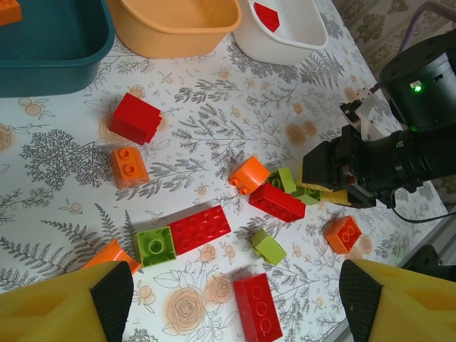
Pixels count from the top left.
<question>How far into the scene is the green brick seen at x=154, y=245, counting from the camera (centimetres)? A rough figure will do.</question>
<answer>25 cm.</answer>
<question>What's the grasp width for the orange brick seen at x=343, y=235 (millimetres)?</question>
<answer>37 mm.</answer>
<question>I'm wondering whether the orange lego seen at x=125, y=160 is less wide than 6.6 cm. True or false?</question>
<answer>True.</answer>
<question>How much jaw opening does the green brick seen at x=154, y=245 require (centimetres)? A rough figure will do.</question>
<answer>3 cm.</answer>
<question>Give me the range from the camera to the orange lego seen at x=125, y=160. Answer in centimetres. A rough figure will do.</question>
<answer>26 cm.</answer>
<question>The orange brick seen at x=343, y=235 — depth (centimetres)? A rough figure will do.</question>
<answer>38 cm.</answer>
